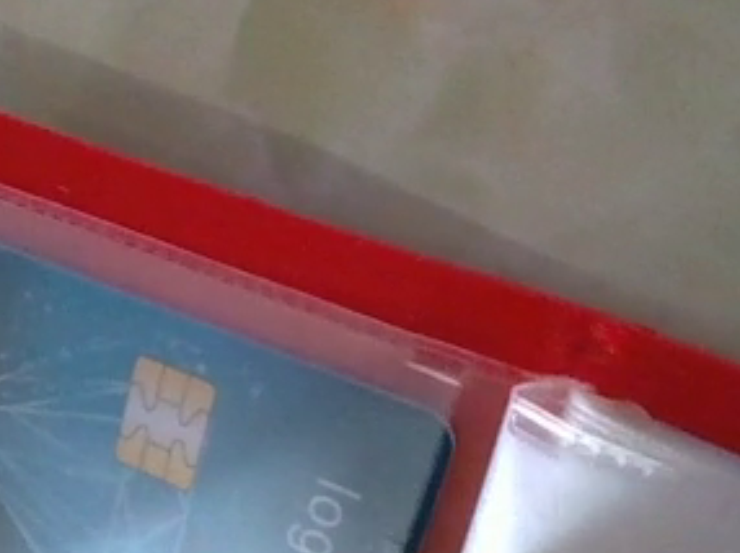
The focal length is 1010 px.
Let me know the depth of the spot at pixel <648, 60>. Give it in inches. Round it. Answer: 3 in.
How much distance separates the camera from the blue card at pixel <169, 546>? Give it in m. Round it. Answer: 0.09 m.
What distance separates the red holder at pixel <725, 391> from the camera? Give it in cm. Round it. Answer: 8 cm.
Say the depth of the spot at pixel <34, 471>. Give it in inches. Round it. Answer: 4 in.
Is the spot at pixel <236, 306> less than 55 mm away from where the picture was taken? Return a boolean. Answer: False
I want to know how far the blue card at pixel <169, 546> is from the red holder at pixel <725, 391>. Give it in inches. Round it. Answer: 2 in.
